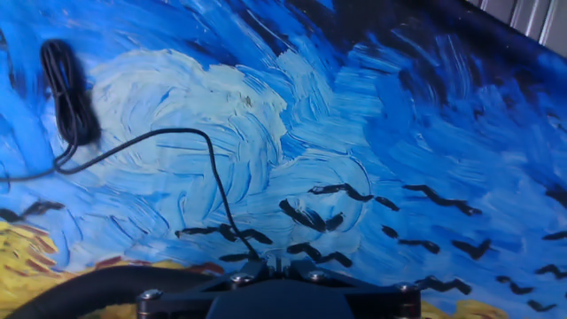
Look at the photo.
Give the 3D distance separating the point at (242,162) and the point at (175,91). No need to be exact.
About 10 cm, straight-line.

What's the depth of the point at (347,58) in this frame? No need to be exact.
I'd estimate 42 cm.

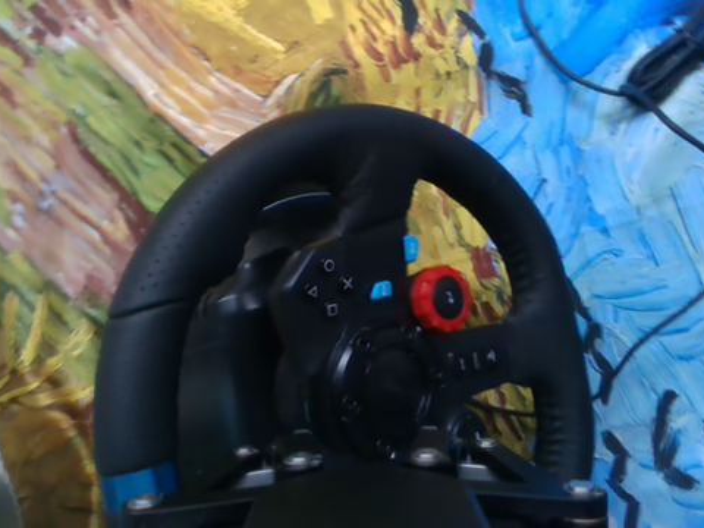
Give the 3D distance separating the point at (97,421) and the point at (505,289). No need to be exact.
About 30 cm, straight-line.

What's the depth of the point at (603,248) in this frame? No need to be exact.
I'd estimate 45 cm.

